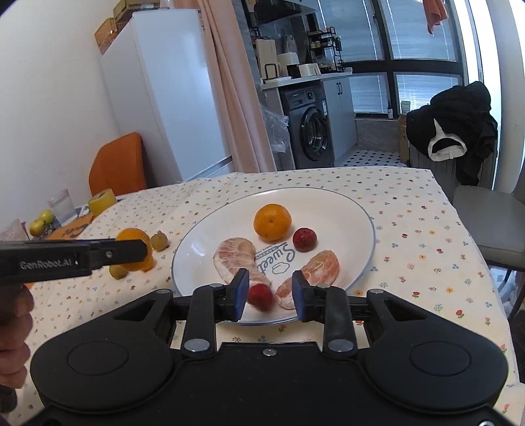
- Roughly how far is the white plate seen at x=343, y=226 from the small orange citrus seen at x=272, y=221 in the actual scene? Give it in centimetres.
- 7.7 centimeters
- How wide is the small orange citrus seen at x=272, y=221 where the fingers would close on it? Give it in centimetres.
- 4.0 centimeters
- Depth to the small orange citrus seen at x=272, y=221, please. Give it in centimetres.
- 26.6 centimeters
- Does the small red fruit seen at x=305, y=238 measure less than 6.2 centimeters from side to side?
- Yep
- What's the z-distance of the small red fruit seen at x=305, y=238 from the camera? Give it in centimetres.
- 25.1 centimeters
